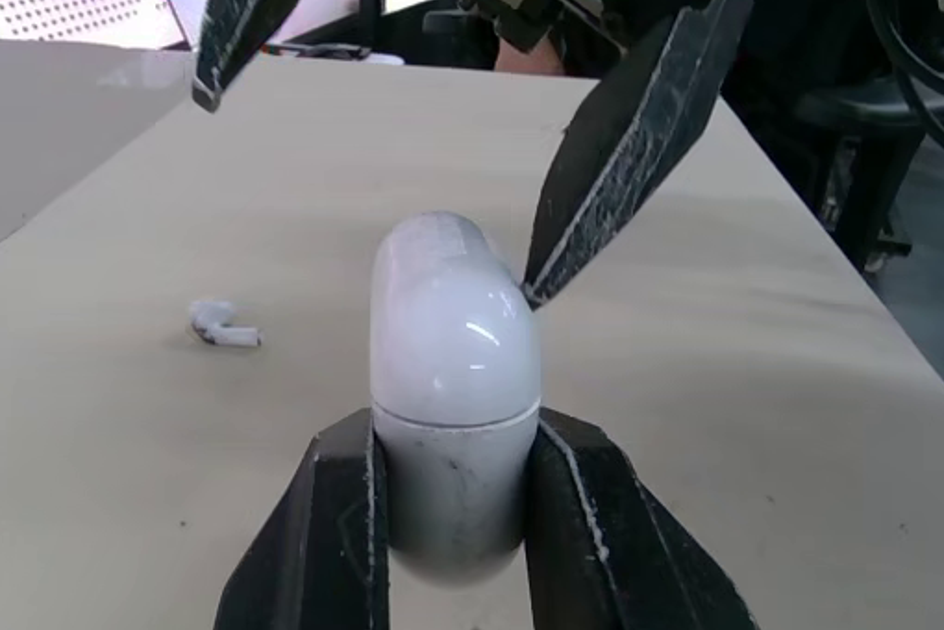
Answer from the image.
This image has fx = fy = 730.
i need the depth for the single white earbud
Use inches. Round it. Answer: roughly 10 inches
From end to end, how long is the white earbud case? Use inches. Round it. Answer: roughly 2 inches
